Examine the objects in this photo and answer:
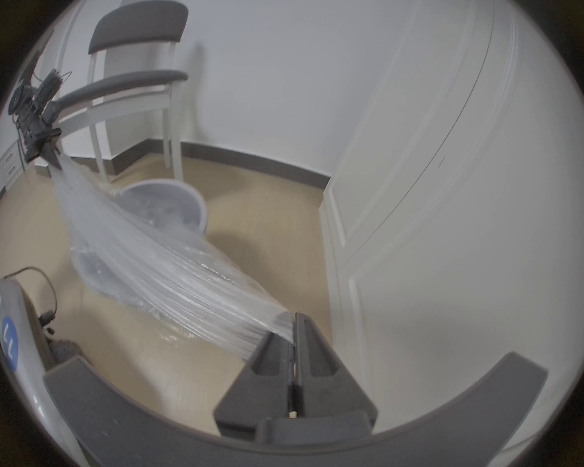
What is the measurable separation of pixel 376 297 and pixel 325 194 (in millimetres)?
502

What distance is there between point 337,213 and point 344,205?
0.04 meters

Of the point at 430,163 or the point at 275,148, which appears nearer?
the point at 430,163

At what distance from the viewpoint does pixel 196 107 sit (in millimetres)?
572

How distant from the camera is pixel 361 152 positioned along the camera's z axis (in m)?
0.42

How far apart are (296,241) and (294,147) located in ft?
1.63

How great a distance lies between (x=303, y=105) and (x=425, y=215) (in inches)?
27.50

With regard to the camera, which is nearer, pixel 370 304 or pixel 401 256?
pixel 401 256

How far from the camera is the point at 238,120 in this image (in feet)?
2.12

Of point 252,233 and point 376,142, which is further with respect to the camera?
point 252,233

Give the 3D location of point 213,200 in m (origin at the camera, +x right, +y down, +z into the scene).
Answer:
(-0.316, -0.135, 0.597)

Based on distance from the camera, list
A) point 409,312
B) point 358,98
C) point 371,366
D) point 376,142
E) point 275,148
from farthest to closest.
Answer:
point 275,148 → point 358,98 → point 376,142 → point 371,366 → point 409,312

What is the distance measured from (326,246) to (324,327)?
0.935ft

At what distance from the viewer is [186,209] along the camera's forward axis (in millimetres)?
270

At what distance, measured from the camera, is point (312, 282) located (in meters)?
0.49

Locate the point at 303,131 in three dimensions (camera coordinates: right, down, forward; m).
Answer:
(0.058, -0.498, 0.686)

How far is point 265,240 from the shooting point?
54.9 centimetres

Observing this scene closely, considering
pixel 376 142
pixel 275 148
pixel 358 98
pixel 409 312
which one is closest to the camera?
pixel 409 312

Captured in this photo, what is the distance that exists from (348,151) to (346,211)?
9.64 inches

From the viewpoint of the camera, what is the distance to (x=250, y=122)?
0.65 meters

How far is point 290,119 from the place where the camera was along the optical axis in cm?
64.4

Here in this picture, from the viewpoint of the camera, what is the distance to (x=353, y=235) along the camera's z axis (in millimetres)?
391

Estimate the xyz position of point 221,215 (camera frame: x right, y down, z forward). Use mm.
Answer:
(-261, -71, 560)
